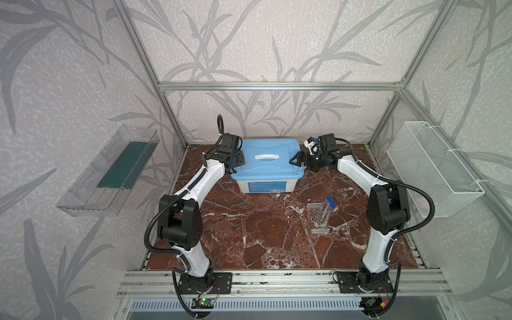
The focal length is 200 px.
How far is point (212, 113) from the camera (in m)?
1.109
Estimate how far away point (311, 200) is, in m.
0.984
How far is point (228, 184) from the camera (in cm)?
105.3
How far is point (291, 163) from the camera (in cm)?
89.2
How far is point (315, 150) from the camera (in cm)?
86.8
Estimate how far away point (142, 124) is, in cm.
88.6
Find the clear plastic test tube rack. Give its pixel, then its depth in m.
(319, 215), 0.911 m
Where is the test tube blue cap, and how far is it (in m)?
(330, 200), 0.804 m
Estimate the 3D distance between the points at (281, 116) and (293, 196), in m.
0.462
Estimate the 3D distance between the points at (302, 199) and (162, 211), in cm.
69.4
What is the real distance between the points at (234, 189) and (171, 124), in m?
0.524
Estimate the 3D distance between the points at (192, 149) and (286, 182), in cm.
65.3
